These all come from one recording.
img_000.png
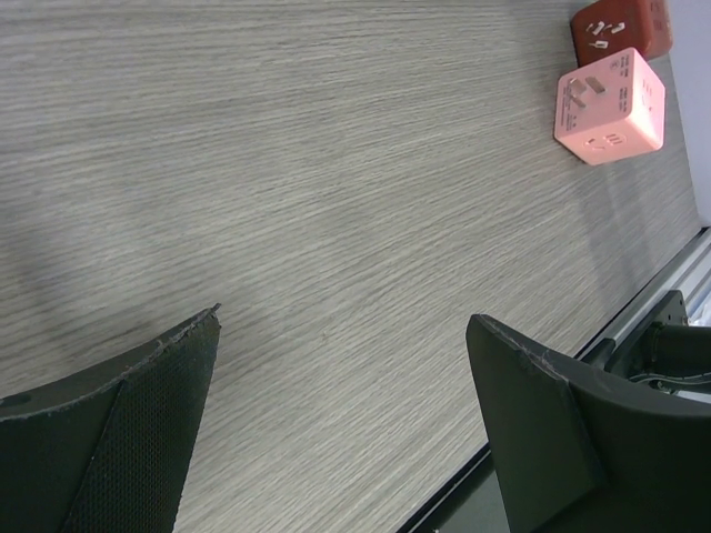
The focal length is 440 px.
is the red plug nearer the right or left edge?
Right.
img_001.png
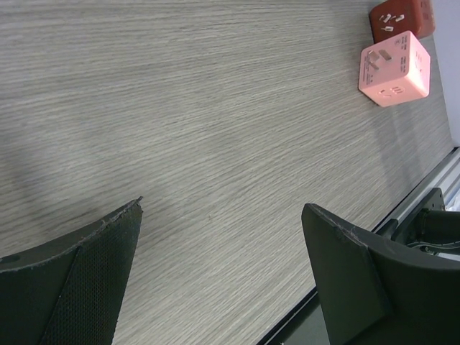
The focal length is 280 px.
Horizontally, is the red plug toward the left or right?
Right.
